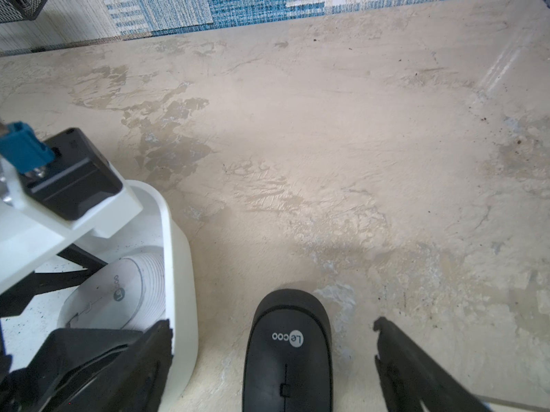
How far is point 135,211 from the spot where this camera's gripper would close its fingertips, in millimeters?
98

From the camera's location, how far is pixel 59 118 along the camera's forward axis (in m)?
0.354

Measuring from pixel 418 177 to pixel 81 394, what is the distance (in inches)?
10.55

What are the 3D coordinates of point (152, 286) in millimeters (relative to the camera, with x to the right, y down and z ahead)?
(-101, 61, 190)

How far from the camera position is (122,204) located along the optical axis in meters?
0.123

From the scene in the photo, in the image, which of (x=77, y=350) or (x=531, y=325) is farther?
(x=531, y=325)

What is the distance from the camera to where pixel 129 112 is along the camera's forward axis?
1.109ft

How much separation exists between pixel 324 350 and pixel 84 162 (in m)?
0.166

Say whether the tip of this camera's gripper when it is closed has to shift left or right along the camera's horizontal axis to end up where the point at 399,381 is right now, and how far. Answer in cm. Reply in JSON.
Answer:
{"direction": "right", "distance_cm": 4.3}

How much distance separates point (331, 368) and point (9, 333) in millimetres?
283

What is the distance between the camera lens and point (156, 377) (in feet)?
0.283

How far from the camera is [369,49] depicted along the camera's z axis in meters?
0.332

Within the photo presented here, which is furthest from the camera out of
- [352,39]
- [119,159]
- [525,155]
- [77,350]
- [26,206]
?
[352,39]

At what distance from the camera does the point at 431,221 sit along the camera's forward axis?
0.209 metres

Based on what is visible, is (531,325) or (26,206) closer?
(26,206)

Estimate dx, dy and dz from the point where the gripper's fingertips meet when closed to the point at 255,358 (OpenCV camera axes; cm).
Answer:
(-1.3, 4.4, 5.8)

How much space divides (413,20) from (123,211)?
1.502ft

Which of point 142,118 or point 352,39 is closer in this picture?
point 142,118

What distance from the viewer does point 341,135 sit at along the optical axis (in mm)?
268

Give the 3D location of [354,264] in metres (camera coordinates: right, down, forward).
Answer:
(0.069, 0.047, 0.200)

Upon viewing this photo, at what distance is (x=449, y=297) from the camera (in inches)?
7.12

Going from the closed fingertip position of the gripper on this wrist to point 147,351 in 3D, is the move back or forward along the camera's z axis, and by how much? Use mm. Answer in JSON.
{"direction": "back", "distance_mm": 17}

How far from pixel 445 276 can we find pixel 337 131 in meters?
0.171

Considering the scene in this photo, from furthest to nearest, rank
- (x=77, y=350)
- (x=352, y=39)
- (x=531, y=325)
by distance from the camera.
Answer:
(x=352, y=39) → (x=531, y=325) → (x=77, y=350)

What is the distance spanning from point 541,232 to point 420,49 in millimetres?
256

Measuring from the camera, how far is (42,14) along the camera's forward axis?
450mm

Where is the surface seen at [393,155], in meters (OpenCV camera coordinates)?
(0.125, -0.051, 0.247)
